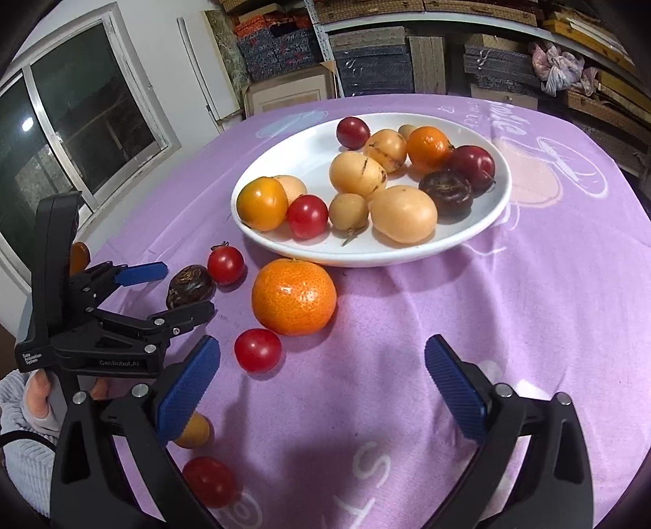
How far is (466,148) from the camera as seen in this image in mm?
161

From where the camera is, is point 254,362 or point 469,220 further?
point 469,220

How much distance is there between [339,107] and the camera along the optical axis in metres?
0.477

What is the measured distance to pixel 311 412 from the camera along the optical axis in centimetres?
11.8

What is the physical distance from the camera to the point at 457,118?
12.54 inches

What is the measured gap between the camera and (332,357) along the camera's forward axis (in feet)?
0.446

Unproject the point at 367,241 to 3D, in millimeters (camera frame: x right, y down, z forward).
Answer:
(32, -18, 173)

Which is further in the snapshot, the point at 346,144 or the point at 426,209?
the point at 346,144

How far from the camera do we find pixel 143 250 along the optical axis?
0.291 m

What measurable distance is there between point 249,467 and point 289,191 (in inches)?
7.85

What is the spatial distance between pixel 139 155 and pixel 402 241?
1517 millimetres

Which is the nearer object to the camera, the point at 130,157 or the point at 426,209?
the point at 426,209

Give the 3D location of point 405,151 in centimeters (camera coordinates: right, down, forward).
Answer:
(7.6, -10.5, 20.0)

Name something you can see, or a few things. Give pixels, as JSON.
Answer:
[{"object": "grey ribbed sleeve", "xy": [25, 467]}]

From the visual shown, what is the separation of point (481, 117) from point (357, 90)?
1054mm

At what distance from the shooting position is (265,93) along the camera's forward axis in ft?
3.962

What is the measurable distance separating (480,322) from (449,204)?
0.268 feet

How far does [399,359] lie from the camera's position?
0.124 metres
